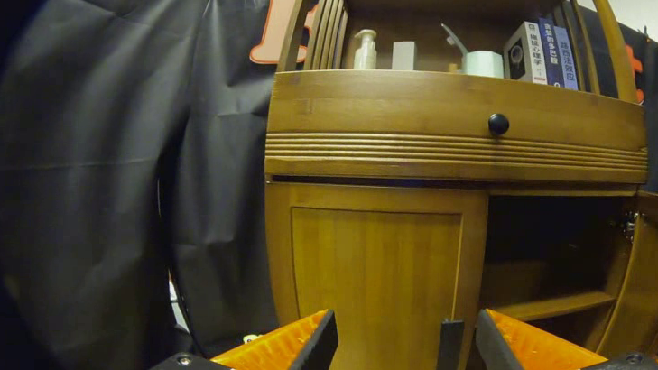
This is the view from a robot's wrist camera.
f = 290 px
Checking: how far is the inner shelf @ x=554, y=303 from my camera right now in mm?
The inner shelf @ x=554, y=303 appears at a camera distance of 308 millimetres.
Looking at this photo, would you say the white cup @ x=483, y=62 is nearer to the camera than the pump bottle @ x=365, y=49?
yep
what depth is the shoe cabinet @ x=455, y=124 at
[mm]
The shoe cabinet @ x=455, y=124 lies at roughly 284 millimetres from the camera.
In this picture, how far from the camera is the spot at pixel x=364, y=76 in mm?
The distance between the lens and the spot at pixel x=364, y=76 is 308 millimetres.
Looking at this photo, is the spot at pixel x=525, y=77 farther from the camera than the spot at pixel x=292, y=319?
yep
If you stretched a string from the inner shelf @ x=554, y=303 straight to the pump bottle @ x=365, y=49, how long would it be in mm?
Going straight from the inner shelf @ x=554, y=303 to the pump bottle @ x=365, y=49 covers 651 millimetres.
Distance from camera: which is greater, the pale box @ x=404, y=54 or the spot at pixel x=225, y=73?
Given the pale box @ x=404, y=54 and the spot at pixel x=225, y=73, the farther one from the lens is the spot at pixel x=225, y=73.
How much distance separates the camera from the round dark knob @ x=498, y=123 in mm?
The range from the camera to the round dark knob @ x=498, y=123 is 264 millimetres.
